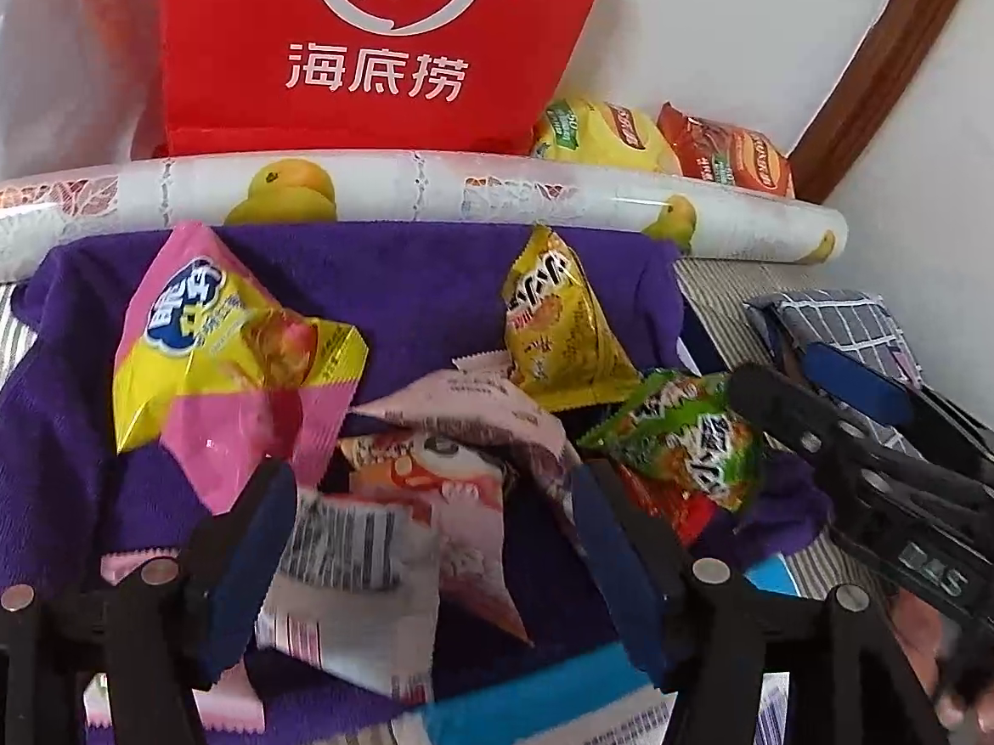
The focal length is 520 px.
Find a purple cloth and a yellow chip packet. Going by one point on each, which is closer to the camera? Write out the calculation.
Purple cloth: at (63, 500), depth ≈ 14.1 cm
Yellow chip packet: at (563, 347), depth ≈ 21.6 cm
Compare the depths: 14.1 < 21.6
Answer: purple cloth
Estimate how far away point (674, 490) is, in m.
0.203
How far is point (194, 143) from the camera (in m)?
0.252
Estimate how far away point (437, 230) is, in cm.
26.2
